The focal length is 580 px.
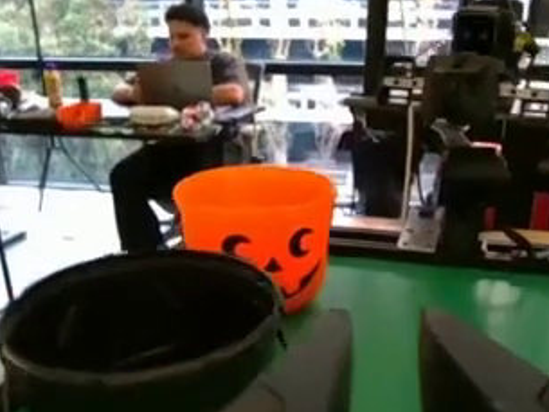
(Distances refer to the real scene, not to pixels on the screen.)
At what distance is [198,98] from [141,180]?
1.501ft

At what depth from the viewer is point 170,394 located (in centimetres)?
30.6

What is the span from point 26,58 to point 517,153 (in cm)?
358.9

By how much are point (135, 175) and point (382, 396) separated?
7.409 feet

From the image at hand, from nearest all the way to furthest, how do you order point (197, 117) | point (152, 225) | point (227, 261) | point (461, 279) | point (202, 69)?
point (227, 261), point (461, 279), point (197, 117), point (202, 69), point (152, 225)

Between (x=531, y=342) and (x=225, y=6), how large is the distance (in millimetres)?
3254

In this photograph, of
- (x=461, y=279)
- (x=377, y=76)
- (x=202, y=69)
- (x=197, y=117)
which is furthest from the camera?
(x=202, y=69)

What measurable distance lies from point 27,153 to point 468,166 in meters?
3.815

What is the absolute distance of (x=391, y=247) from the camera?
0.777 metres

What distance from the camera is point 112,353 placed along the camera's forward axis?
459 mm

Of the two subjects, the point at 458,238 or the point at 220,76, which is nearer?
the point at 458,238

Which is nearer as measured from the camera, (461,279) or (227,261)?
(227,261)

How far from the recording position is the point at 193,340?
0.476 metres

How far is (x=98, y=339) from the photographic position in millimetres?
450

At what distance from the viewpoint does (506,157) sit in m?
1.061

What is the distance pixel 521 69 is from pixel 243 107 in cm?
203.0

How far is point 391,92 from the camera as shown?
48.43 inches

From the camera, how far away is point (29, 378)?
312 millimetres

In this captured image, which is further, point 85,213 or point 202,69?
point 85,213

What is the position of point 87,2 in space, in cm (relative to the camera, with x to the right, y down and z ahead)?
(-113.2, -123.5, 372.4)

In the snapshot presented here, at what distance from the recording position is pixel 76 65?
12.530 feet

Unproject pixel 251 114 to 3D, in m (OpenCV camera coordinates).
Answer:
(-0.094, -0.389, 2.544)

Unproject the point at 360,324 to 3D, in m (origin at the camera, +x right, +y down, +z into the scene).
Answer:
(0.092, 0.126, 0.607)
